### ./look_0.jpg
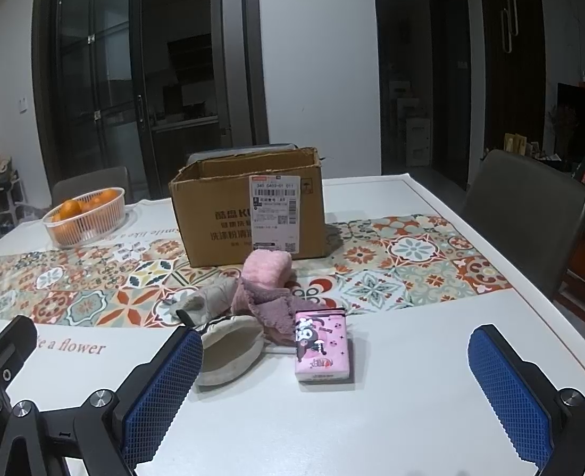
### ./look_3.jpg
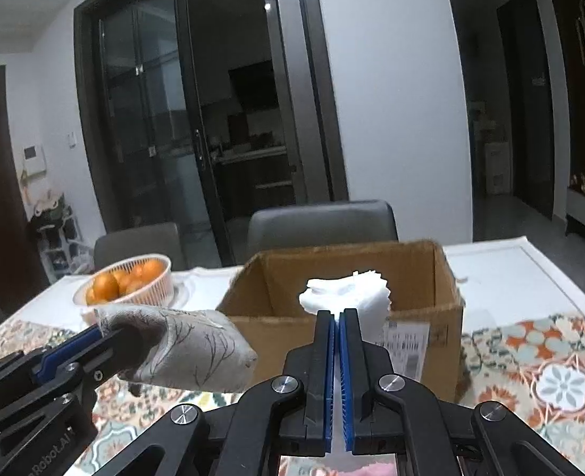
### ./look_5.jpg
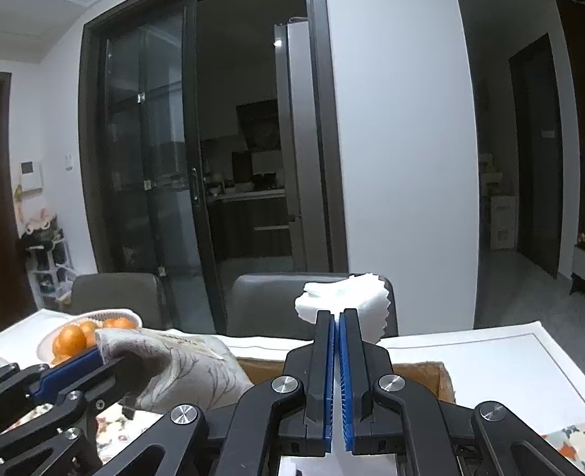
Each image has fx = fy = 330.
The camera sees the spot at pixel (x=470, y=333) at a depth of 54.2 centimetres.
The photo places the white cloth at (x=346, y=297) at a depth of 14.2 centimetres.
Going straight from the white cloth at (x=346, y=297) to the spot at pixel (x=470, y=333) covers 53.2 centimetres.
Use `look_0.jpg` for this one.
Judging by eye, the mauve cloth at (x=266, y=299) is 37.5 centimetres from the camera.
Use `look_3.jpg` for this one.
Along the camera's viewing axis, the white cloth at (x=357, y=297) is 13.9 centimetres out.
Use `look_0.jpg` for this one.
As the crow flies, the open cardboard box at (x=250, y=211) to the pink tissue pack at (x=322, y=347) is 24.9 centimetres.
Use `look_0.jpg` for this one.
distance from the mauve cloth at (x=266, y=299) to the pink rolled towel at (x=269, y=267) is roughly 5.3 centimetres
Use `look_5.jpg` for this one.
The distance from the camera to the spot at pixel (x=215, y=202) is 354.0 centimetres.
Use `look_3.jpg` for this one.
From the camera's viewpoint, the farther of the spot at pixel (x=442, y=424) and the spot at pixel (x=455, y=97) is the spot at pixel (x=455, y=97).
